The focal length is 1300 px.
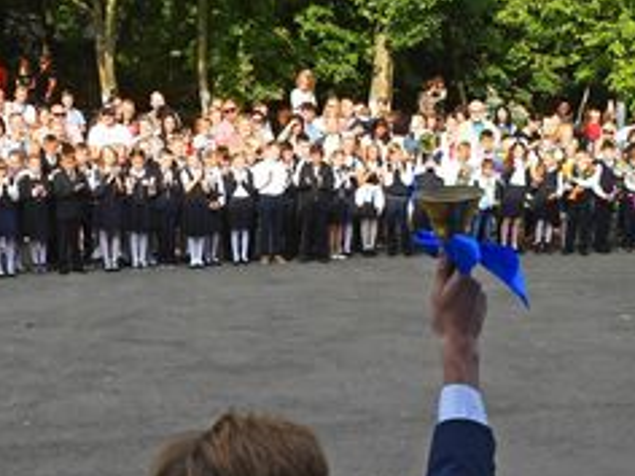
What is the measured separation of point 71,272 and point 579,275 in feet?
24.3

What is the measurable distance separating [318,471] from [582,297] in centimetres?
1523

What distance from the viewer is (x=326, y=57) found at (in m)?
33.3

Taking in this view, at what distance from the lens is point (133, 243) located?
19.5 metres

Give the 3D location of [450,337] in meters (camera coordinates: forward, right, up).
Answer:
(2.52, 0.26, -0.19)

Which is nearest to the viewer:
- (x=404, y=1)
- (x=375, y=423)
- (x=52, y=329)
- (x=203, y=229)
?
(x=375, y=423)

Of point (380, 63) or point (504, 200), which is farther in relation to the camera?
point (380, 63)

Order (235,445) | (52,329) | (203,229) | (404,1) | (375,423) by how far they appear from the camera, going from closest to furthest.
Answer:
(235,445)
(375,423)
(52,329)
(203,229)
(404,1)

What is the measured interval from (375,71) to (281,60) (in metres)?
2.50

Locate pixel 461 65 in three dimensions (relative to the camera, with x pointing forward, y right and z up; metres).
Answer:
(34.88, 3.87, 4.60)

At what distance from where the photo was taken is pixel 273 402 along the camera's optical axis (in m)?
11.1

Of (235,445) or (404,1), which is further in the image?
(404,1)

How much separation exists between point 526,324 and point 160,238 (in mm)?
7015

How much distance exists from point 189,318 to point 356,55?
62.9 feet

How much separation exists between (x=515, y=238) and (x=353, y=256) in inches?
116

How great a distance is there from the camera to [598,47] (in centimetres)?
3138

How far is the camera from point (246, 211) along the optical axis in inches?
788

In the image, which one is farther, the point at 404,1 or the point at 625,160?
the point at 404,1

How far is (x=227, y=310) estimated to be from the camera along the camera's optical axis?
15662mm

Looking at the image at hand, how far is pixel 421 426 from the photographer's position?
10.4 meters

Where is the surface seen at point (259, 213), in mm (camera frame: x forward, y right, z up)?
(20193, -877, 365)

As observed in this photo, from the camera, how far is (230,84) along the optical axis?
1295 inches

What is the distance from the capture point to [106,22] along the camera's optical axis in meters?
30.8
